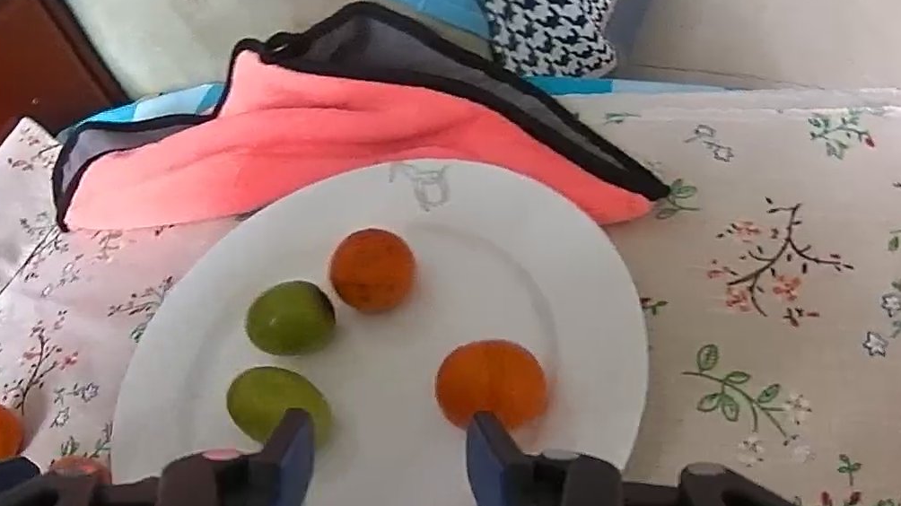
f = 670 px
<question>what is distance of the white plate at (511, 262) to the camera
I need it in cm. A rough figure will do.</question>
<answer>25 cm</answer>
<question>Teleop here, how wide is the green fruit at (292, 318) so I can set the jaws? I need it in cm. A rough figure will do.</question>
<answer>3 cm</answer>
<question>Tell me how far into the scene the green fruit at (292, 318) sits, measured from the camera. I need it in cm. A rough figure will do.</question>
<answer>24 cm</answer>
